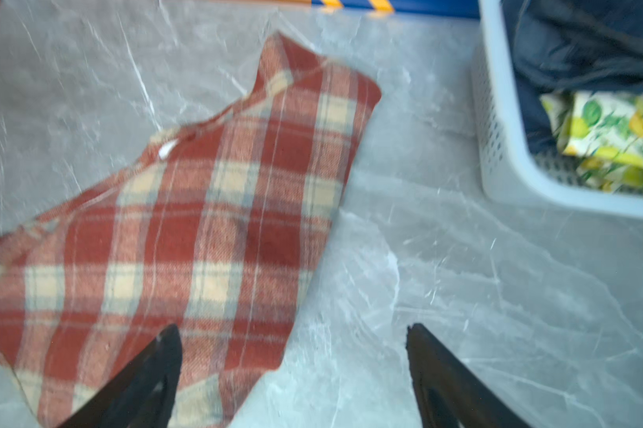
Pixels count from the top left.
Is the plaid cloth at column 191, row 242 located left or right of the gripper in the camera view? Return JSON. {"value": "left"}
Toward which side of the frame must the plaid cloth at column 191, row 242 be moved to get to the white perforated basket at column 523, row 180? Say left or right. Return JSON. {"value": "right"}
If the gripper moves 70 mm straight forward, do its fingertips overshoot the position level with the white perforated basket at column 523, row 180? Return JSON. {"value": false}
